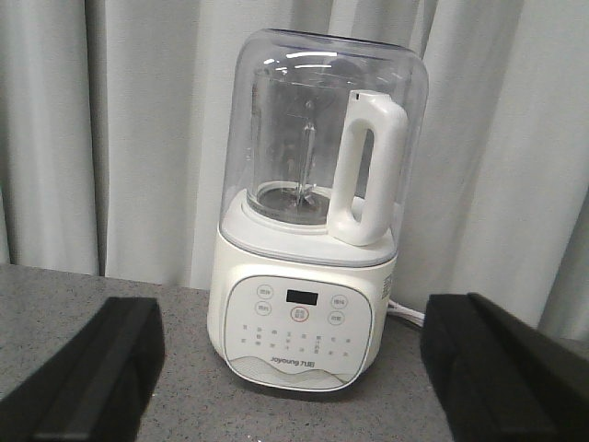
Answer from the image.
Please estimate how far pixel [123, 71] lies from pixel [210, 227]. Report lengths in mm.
Approximately 226 mm.
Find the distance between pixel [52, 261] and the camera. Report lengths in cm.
About 66.7 cm from the camera.
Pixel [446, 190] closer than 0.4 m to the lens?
No
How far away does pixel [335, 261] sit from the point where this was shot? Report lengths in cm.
The depth is 44.1 cm.
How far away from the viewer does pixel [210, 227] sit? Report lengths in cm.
Somewhere near 63.0 cm.
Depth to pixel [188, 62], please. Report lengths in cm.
Approximately 57.8 cm.
